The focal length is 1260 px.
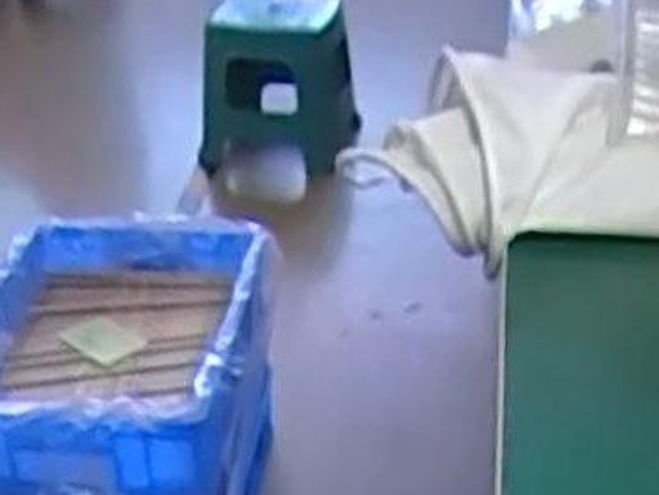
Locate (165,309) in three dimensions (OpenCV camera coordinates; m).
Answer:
(-0.180, 0.069, 1.401)

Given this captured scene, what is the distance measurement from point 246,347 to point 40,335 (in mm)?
244

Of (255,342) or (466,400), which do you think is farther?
(466,400)

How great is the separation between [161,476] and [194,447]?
0.051m

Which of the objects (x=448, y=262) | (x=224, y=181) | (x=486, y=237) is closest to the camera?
(x=486, y=237)

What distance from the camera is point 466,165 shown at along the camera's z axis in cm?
66.8

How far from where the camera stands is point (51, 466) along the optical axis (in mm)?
1223

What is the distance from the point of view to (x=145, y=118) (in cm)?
246.6

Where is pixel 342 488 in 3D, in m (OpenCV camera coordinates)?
(0.017, 0.334, 1.732)

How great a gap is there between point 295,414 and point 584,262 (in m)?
1.174

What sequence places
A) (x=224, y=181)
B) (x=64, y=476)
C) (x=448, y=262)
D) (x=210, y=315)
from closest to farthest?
(x=64, y=476) < (x=210, y=315) < (x=448, y=262) < (x=224, y=181)

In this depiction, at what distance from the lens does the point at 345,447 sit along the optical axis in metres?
1.765

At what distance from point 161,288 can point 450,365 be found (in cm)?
46.1

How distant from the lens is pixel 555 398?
2.518ft

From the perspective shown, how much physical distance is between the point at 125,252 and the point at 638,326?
0.825m

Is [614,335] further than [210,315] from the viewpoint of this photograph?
No

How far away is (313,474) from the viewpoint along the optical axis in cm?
177.5

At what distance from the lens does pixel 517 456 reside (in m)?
0.776

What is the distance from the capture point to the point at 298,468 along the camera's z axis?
5.874 ft

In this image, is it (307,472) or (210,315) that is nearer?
(210,315)

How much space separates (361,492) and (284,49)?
658 mm

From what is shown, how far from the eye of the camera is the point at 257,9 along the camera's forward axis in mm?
1890

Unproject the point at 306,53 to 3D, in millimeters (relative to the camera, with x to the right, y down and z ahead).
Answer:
(-33, -283, 1876)
